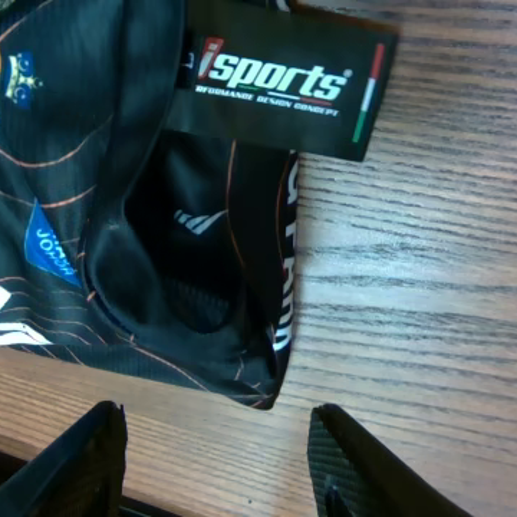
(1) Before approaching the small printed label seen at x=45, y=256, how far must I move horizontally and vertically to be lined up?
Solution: 2.1 inches to the left, 0.4 inches up
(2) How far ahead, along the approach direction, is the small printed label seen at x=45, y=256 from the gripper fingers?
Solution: 2.4 inches
